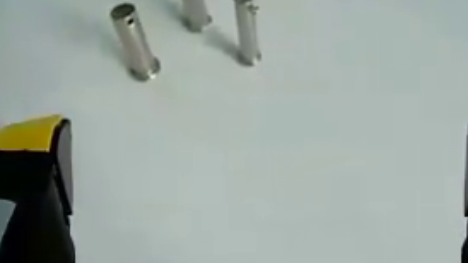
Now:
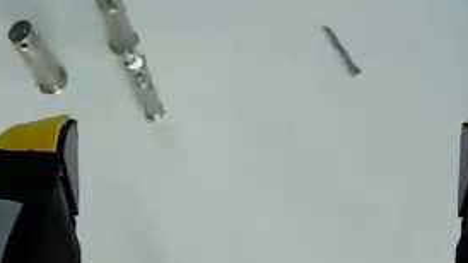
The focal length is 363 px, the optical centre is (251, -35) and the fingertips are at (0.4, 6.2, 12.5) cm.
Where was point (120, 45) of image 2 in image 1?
[197, 21]
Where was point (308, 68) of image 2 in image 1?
[350, 0]
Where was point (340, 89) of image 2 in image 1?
[379, 9]
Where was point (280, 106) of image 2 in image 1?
[345, 26]
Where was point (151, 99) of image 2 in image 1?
[251, 38]
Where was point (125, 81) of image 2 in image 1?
[212, 43]
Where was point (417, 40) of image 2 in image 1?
out of view
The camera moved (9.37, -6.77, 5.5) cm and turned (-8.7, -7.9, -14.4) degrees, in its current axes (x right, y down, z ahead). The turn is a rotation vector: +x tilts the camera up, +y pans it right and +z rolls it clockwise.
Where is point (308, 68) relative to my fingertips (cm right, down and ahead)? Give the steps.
Same point in image 1: (350, 0)
Lens distortion: small
With the camera's turn undone = (350, 0) rotated by (8.7, 7.9, 14.4) degrees = (399, -24)
Parallax in y = -24 - 68 = -92 px
Pixels from centre = -24 - (-35) = 11 px
Depth = (focal length * move down - pixels from centre * move ahead) / parallax = (363 * (-6.77) - 11 * 5.5) / (-92) = (-2457.51 - 60.5) / (-92) = -2518.01 / (-92) = 27.4 cm
Right of the camera: about 4.5 cm
Down from the camera: about 8.1 cm
Offset = (right, down, depth) - fingertips = (4.5, 8.1, 27.4) - (0.4, 6.2, 12.5) = (4.1, 1.9, 14.9) cm
Would the fingertips close on that exact spot? no
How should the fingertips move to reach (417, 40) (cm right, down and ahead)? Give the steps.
Same point in image 1: out of view, so can't triangulate
Estimated depth: about 28.9 cm
Right of the camera: about 14.5 cm
Down from the camera: about 6.6 cm
Offset = (right, down, depth) - fingertips = (14.5, 6.6, 28.9) - (0.4, 6.2, 12.5) = (14.1, 0.4, 16.4) cm
Would the fingertips close on that exact spot? no
